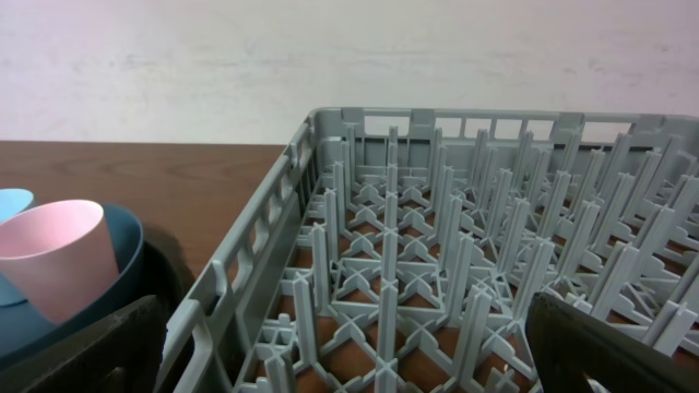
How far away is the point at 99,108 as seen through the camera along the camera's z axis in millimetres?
622

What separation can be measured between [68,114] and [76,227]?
46.5 cm

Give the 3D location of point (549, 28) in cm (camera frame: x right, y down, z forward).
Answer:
(28.8, -23.5, 49.7)

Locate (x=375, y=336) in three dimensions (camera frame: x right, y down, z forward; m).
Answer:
(0.023, 0.113, 0.282)

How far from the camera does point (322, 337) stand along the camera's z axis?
28.6 cm

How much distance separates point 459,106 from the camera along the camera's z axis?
0.56m

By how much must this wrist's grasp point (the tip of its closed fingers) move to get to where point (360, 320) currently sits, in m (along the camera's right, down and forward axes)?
(0.012, 0.067, 0.192)

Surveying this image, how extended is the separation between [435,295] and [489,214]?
0.12 m

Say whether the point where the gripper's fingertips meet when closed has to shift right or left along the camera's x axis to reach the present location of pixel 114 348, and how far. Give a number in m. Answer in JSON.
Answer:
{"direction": "left", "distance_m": 0.047}

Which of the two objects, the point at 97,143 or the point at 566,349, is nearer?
the point at 566,349

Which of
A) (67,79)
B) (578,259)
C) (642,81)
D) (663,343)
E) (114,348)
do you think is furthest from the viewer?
(67,79)

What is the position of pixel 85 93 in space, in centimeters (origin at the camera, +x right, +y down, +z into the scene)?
(-45.3, -17.7, 60.9)

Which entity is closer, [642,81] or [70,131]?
[642,81]

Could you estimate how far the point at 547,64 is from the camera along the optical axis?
0.52m

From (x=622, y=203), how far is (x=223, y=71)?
0.56 m

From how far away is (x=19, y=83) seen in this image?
0.61 meters

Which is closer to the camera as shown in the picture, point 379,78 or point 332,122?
point 332,122

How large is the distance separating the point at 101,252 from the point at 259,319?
147mm

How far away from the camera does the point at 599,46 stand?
1.649ft

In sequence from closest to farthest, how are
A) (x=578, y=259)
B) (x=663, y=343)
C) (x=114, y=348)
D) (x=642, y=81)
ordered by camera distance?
1. (x=114, y=348)
2. (x=663, y=343)
3. (x=578, y=259)
4. (x=642, y=81)

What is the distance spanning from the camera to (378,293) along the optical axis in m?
0.32

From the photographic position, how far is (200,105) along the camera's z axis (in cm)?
60.0

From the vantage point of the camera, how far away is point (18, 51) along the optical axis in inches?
23.07

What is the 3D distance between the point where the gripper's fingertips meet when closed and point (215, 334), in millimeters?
147

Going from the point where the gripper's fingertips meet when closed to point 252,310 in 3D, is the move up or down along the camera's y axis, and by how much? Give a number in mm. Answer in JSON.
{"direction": "down", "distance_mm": 52}

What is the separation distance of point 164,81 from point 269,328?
0.48 meters

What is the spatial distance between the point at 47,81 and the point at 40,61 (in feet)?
0.11
